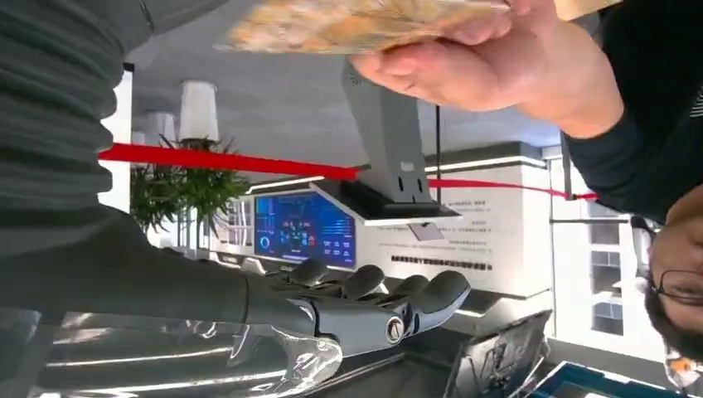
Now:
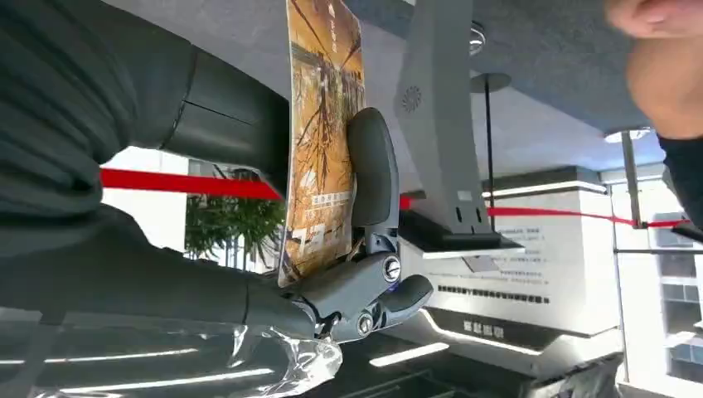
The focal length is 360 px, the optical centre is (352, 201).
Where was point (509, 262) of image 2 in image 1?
[457, 232]
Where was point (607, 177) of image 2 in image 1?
[547, 153]
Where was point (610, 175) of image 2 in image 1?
[550, 151]
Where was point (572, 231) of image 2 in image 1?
[513, 203]
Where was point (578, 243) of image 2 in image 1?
[519, 214]
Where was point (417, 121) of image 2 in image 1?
[363, 94]
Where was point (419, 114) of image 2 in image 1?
[366, 86]
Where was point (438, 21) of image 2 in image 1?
out of view
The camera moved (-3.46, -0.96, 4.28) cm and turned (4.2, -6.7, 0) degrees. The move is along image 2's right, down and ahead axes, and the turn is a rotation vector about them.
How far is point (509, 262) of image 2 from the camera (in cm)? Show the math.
Match in image 1: (457, 232)
Lens distortion: small
Without the rotation = (457, 232) rotated by (-4.2, 6.7, 0) degrees = (506, 261)
Shift in x = 506 − 509 = -3 px, too small to triangulate
Depth by eye ≈ 588.3 cm
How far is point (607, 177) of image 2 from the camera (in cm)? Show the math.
Match in image 1: (547, 153)
Lens distortion: small
Without the rotation = (547, 153) rotated by (-4.2, 6.7, 0) degrees = (604, 177)
Shift in x = 604 − 607 = -3 px, too small to triangulate
Depth by eye ≈ 551.7 cm
